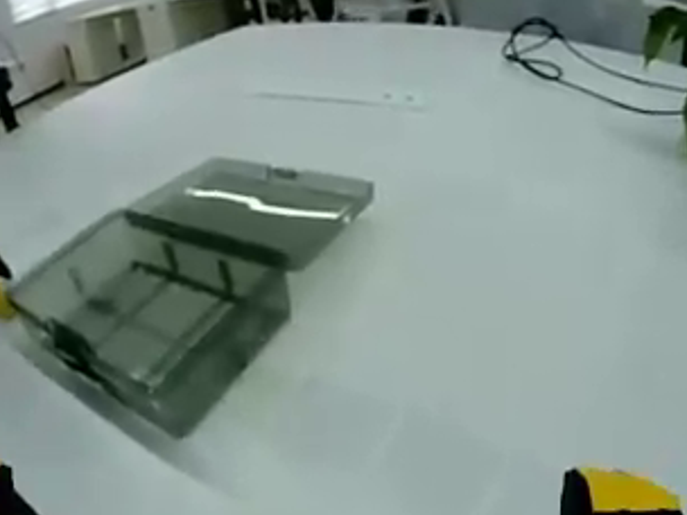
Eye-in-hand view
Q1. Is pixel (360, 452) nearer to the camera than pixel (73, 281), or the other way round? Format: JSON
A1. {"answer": "pixel (360, 452)"}

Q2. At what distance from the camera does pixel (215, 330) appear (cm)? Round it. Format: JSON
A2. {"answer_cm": 23}

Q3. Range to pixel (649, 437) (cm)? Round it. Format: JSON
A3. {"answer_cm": 20}

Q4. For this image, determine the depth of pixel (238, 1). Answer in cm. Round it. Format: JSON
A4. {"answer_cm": 393}

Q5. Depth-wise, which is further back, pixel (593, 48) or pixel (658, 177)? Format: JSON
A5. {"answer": "pixel (593, 48)"}

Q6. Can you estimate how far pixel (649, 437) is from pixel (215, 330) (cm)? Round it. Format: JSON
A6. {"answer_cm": 24}

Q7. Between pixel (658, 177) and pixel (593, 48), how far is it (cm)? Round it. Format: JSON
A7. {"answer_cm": 64}

